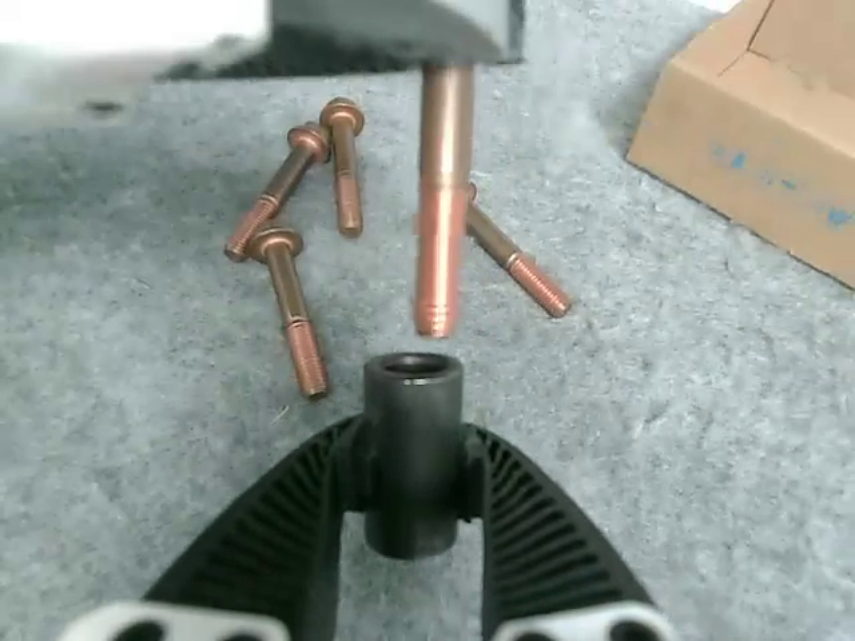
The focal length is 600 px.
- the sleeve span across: 0.018 metres
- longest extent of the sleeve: 0.039 metres
